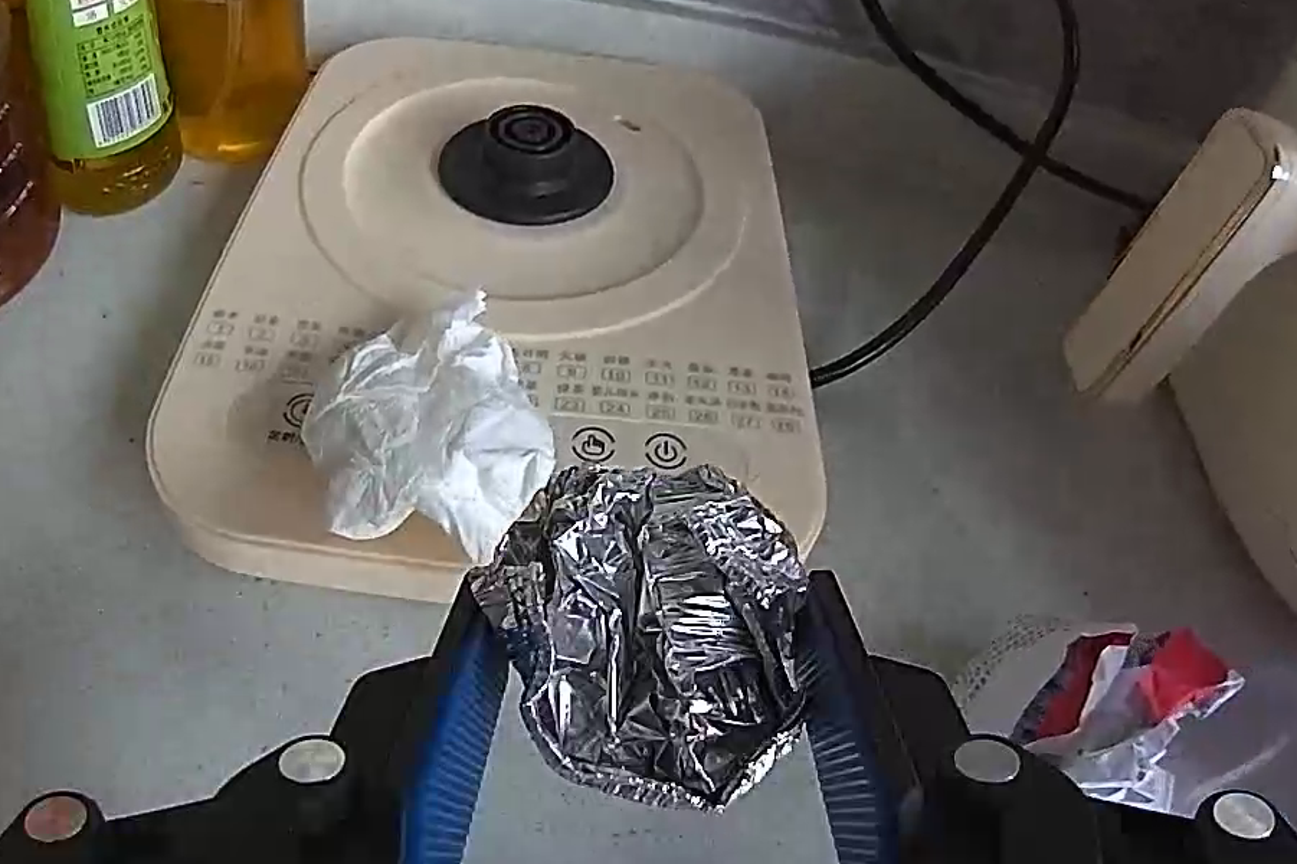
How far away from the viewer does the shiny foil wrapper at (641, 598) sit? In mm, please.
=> 115 millimeters
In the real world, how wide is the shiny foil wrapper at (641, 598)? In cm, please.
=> 3.9 centimeters
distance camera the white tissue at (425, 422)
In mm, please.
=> 180 millimeters
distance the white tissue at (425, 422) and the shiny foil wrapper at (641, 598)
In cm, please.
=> 8.1 centimeters
